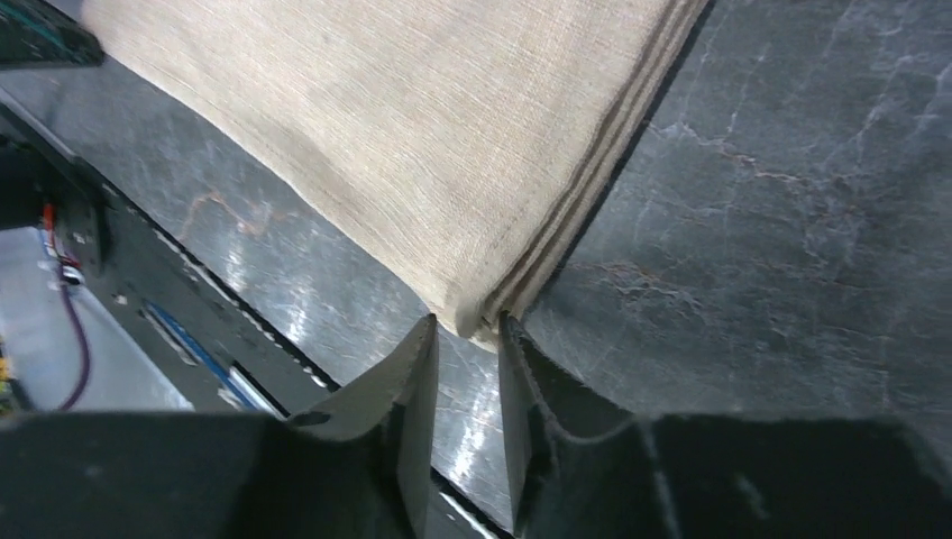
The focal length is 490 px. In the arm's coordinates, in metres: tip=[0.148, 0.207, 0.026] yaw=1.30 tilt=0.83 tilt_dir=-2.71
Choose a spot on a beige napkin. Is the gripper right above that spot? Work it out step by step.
Beige napkin: pixel (438, 112)
Going straight down, the gripper lands at: (486, 315)
Gap right in the image ≈ -0.021 m
Gap up in the image ≈ 0.063 m
Image right, in the arm's axes = (cos(yaw), sin(yaw)) = (cos(1.30), sin(1.30)) = (0.267, 0.964)
Image up, in the arm's axes = (-sin(yaw), cos(yaw)) = (-0.964, 0.267)
Move = gap right × image right + gap up × image up = -0.021 × (0.267, 0.964) + 0.063 × (-0.964, 0.267) = (-0.066, -0.003) m
Goal = tip + move = (0.148, 0.207) + (-0.066, -0.003) = (0.082, 0.204) m
Length of the move = √((-0.066)² + (-0.003)²) = 0.066 m
Lined up (within 0.02 m)? 0.066 ≥ 0.02, so no
